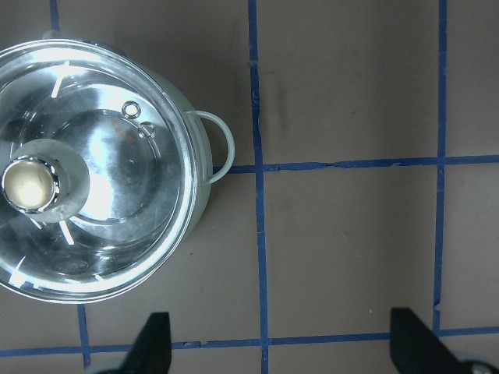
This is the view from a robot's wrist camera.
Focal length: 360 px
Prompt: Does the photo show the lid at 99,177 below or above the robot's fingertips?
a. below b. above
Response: b

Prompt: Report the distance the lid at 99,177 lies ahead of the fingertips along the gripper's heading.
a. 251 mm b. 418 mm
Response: a

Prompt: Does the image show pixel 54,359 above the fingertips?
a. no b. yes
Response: a

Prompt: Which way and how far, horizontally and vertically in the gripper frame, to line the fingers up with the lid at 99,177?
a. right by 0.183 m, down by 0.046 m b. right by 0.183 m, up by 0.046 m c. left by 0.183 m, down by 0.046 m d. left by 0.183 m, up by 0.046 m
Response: d

